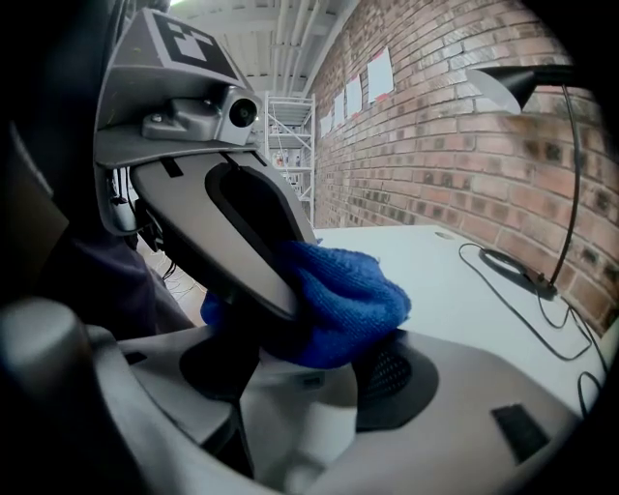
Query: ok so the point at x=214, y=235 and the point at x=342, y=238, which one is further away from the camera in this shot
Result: The point at x=342, y=238.
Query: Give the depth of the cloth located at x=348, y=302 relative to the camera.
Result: 6.6 centimetres.
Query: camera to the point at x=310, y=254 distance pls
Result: 7.7 centimetres.
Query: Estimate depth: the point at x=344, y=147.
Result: 96.8 centimetres.
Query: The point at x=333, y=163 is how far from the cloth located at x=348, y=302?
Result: 138.7 centimetres.
